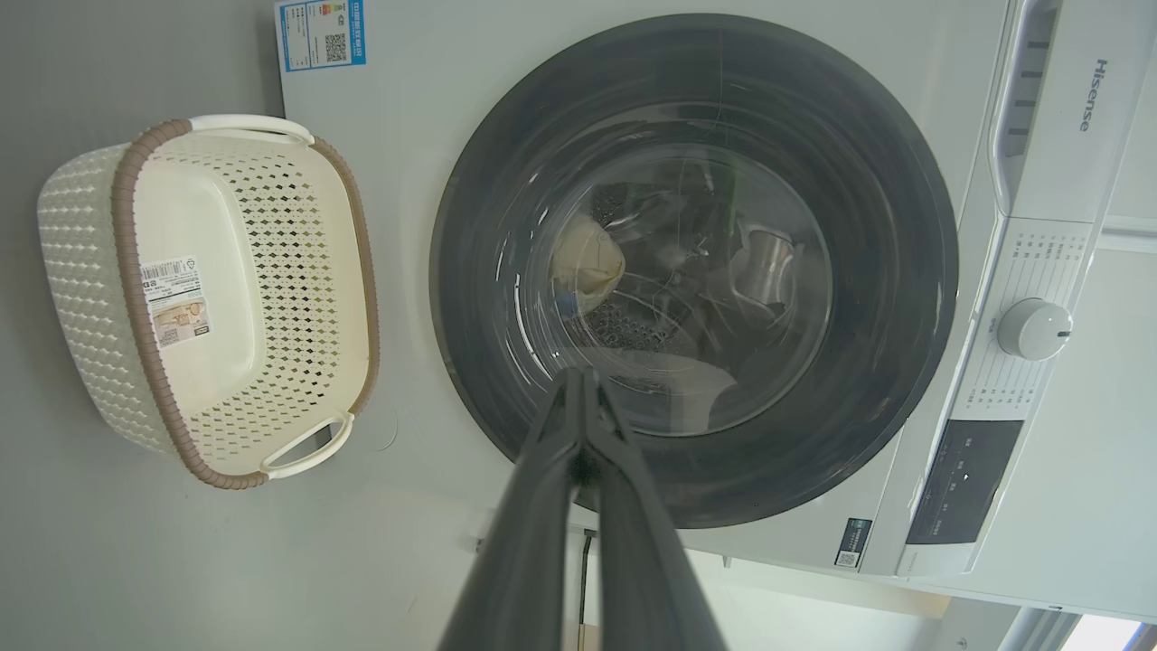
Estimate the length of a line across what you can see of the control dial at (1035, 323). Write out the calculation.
True span ≈ 5.1 cm
Opposite edges: (1024, 358), (1043, 300)
Span in pixels = sqrt((1043 - 1024)^2 + (358 - 300)^2) = 61 px
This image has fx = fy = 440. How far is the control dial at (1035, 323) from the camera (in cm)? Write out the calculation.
Distance = focal length * true span / span in pixels = 440 * 5.1 / 61 = 36.8 cm
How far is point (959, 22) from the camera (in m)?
0.332
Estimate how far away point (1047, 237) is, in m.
0.351
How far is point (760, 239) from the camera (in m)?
0.433
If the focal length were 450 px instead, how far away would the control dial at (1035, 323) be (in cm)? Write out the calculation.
Distance = focal length * true span / span in pixels = 450 * 5.1 / 61 = 37.6 cm
